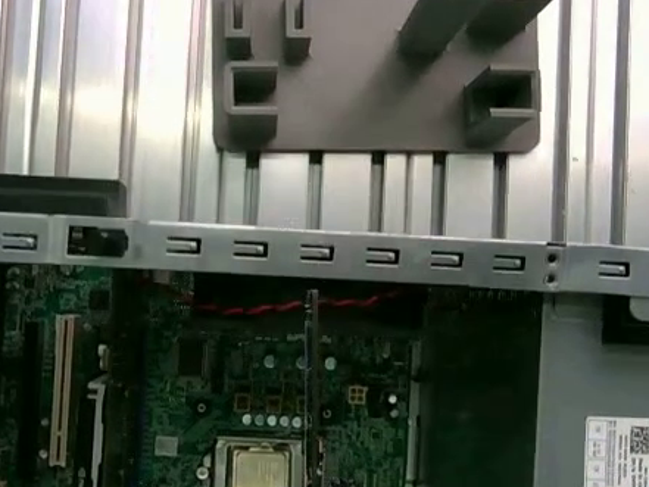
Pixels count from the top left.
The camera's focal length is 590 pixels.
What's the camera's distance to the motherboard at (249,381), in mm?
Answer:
342 millimetres
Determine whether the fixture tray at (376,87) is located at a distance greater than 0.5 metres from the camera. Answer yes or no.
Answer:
No
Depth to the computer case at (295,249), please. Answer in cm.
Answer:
19.4 centimetres
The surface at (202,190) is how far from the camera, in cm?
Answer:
36.2 centimetres
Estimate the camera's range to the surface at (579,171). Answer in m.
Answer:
0.393 metres
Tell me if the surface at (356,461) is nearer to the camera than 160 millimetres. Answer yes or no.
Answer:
No
